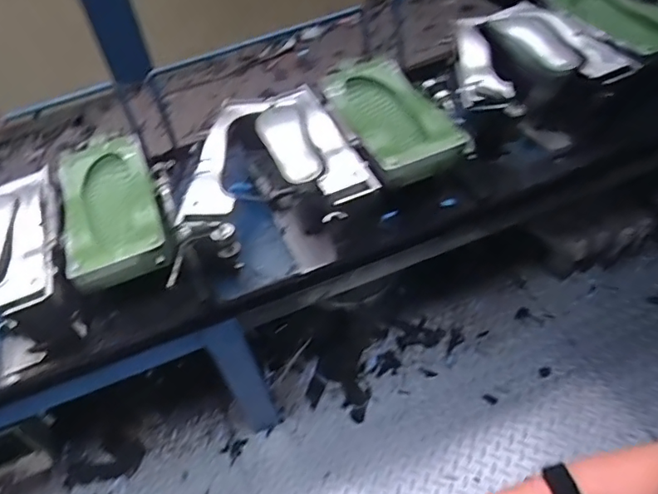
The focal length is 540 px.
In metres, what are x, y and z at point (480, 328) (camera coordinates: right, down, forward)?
(0.491, 0.266, 1.771)

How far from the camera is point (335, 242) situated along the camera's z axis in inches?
44.05

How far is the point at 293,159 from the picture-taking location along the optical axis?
105.2 centimetres

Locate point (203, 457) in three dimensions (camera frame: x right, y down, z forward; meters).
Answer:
(-0.360, 0.602, 1.517)

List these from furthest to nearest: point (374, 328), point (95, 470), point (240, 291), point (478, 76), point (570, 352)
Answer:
point (374, 328)
point (570, 352)
point (95, 470)
point (478, 76)
point (240, 291)

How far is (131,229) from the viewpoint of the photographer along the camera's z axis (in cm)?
98.3

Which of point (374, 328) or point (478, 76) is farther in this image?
point (374, 328)

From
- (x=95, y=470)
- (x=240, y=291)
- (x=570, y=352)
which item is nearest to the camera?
(x=240, y=291)

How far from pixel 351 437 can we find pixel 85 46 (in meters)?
1.409

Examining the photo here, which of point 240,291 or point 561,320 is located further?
point 561,320

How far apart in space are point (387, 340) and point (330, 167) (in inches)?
34.83

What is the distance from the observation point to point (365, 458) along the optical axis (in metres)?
1.504

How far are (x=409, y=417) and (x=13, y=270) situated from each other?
1123 millimetres

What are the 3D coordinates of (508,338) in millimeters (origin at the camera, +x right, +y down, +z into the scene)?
(574, 291, 1748)

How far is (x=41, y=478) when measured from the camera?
1.537 meters

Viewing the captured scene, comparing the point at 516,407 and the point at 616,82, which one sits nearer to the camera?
the point at 616,82

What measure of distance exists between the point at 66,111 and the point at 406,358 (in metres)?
1.352

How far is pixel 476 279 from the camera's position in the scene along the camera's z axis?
1.838 metres

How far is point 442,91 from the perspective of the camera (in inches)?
46.15

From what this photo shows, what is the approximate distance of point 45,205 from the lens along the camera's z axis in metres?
1.038

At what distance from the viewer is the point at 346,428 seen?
1568 mm

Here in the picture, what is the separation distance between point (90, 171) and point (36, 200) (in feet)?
0.427

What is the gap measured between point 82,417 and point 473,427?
1.206 meters
